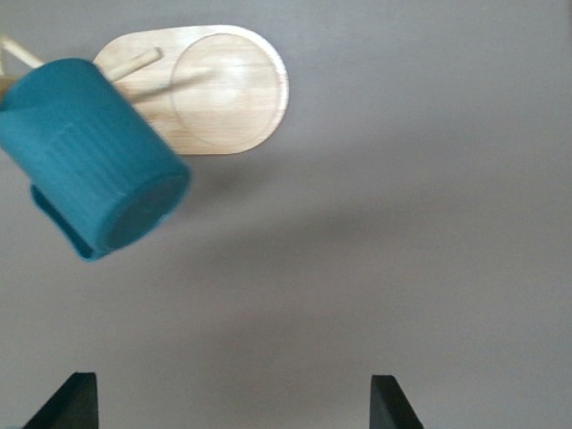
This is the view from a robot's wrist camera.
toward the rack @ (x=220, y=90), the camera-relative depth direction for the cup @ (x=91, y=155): farther
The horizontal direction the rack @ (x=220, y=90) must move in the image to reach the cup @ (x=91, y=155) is left.
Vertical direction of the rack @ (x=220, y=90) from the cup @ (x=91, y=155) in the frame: up
